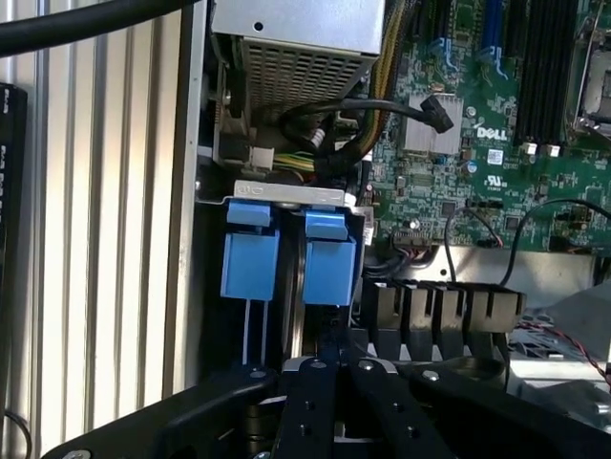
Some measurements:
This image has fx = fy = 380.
- Range to the disk at (329,272)? I need it in cm. Number only.
= 15.6
- Work out how far the spot at pixel (521,31) is from the disk at (329,272). I need it in cm. Number only.
= 27.8
- How far off is the spot at pixel (109,34) from whoever took this picture? I need it in cm. Number only.
= 28.0
- Do you think the spot at pixel (155,57) or the spot at pixel (579,269) is closer to the camera?
= spot at pixel (155,57)
- distance from camera to the spot at pixel (572,406)? I need it in cm. Number only.
= 19.7
- Give the depth of the spot at pixel (591,120) relative to the camera. I need it in cm. Number only.
= 31.2
- Estimate the distance between the camera and the spot at pixel (440,212). I need it in cm. Number only.
= 30.8
